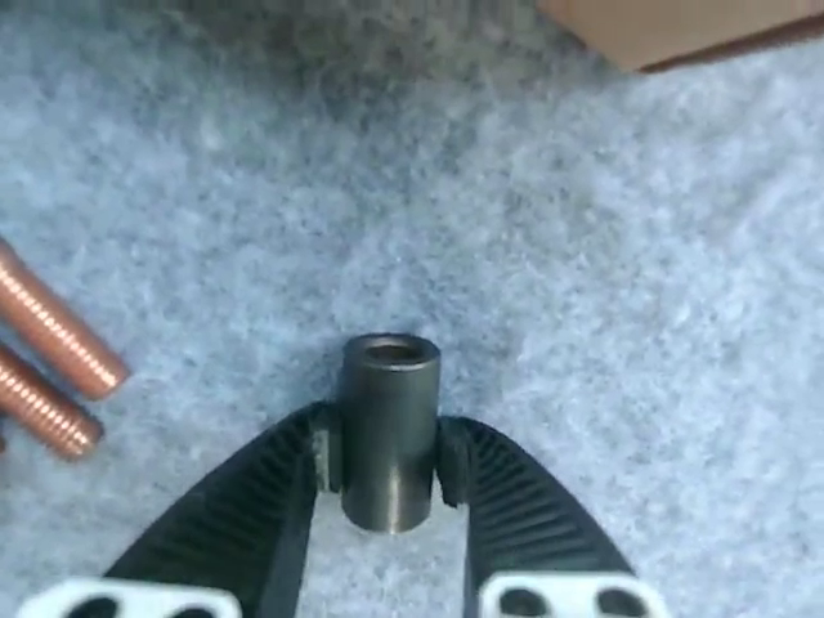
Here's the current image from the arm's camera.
Question: What would the black sleeve @ (x=389, y=410) measure tip to tip in millimeters?
Answer: 38 mm

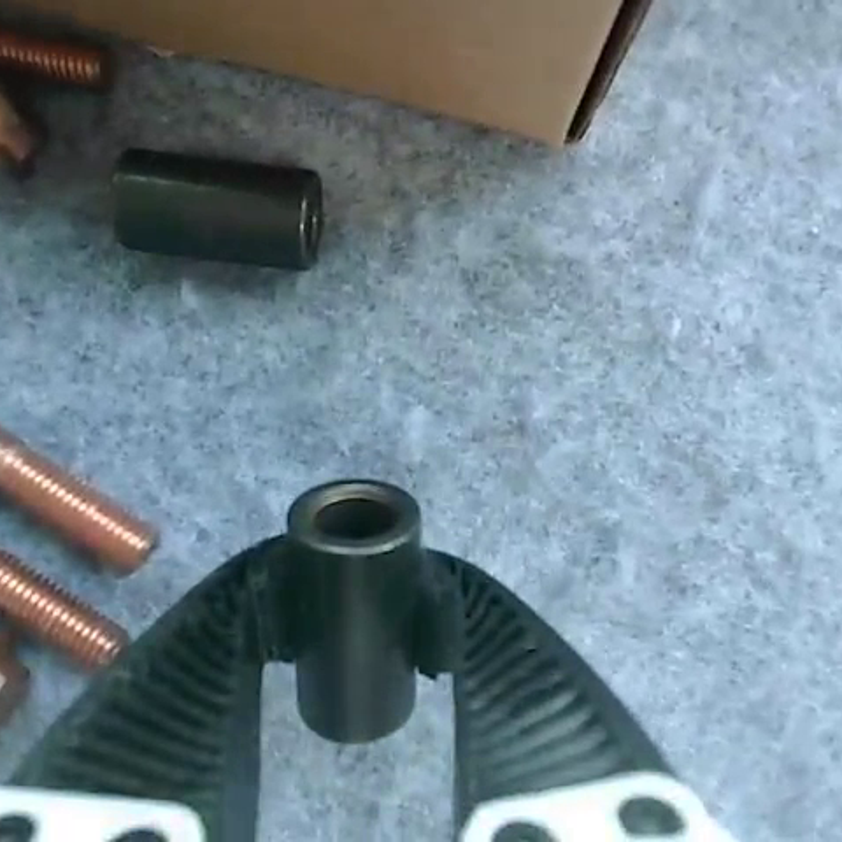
Question: What would the lone sleeve @ (x=218, y=209) measure tip to tip in millimeters?
Answer: 35 mm

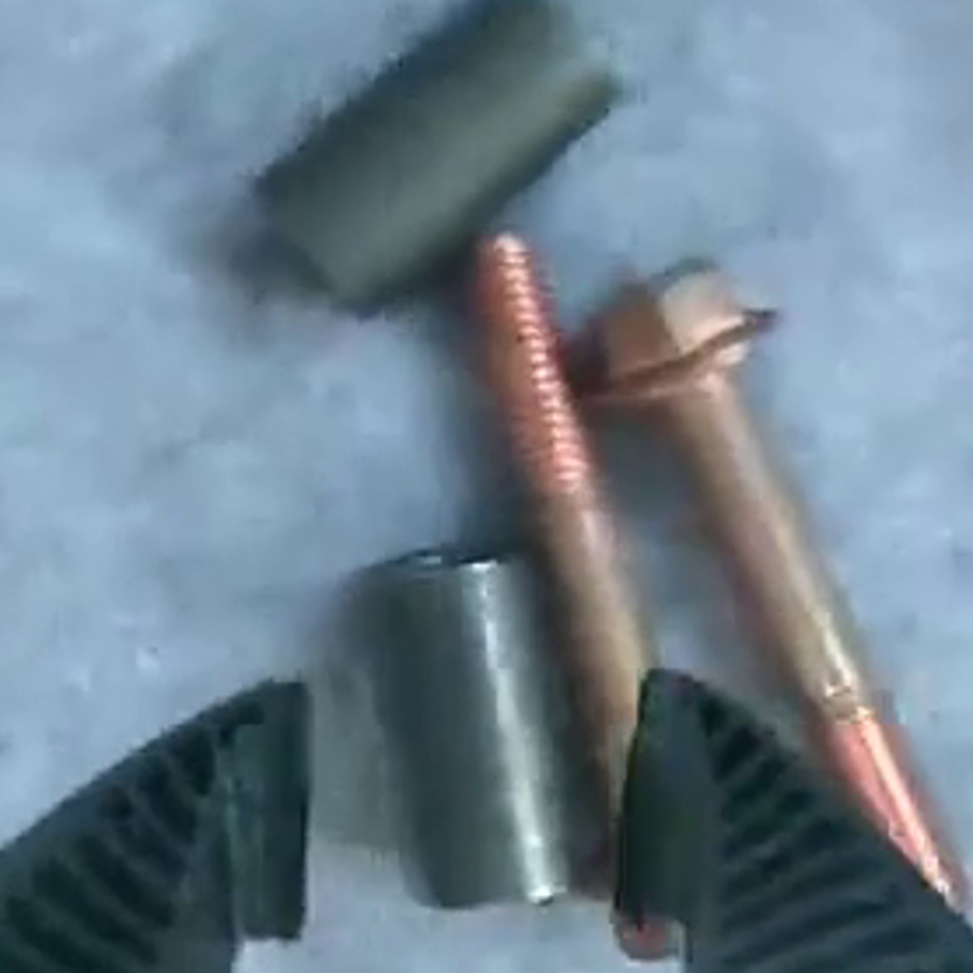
Question: What would the upright black sleeve @ (x=481, y=729) measure tip to tip in millimeters?
Answer: 36 mm

